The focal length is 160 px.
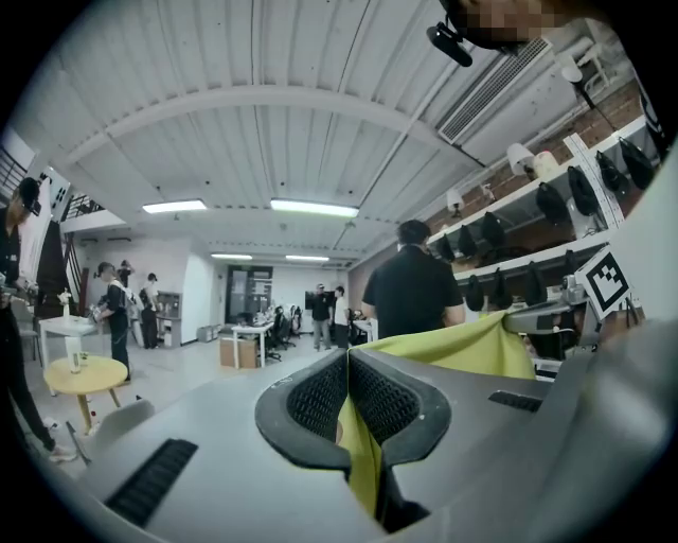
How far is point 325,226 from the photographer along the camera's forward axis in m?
3.448

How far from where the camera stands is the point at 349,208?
211.1cm

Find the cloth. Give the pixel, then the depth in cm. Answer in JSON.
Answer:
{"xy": [466, 345], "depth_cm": 17.5}

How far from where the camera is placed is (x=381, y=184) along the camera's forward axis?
213.0 centimetres

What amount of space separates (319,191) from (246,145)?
1189 mm

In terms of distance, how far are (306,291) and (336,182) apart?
3945 millimetres

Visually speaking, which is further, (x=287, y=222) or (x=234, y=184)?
(x=287, y=222)

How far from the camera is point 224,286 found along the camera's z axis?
4942 millimetres

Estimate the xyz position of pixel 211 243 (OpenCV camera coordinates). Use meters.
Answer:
(-3.916, -0.810, 3.894)

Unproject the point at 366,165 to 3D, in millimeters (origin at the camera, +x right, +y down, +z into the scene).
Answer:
(277, -1334, 1814)

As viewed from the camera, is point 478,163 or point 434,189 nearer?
point 478,163

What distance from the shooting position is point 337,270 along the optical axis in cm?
561.3

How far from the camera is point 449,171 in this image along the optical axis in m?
1.744

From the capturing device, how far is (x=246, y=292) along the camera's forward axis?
198.38 inches

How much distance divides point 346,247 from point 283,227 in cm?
201.7

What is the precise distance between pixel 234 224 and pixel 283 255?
162.0cm

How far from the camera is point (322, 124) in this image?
49.19 inches

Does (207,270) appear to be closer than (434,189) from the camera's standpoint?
No
